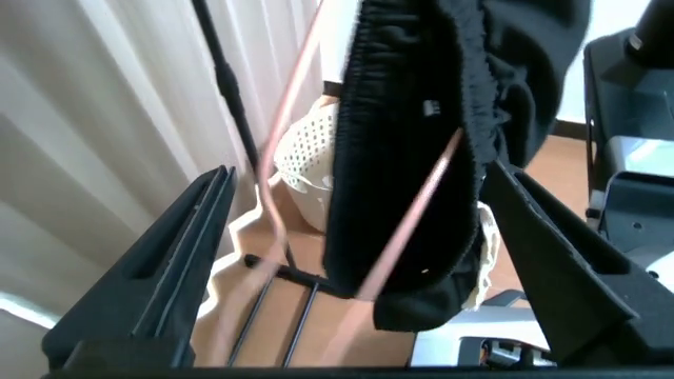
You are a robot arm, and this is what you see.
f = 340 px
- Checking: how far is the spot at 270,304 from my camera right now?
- 45.9 inches.
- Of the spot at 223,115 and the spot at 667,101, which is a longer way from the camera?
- The spot at 223,115.
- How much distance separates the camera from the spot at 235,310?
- 45.9 inches.
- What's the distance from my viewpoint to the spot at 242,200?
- 51.4 inches.
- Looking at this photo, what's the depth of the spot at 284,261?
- 49.5 inches.
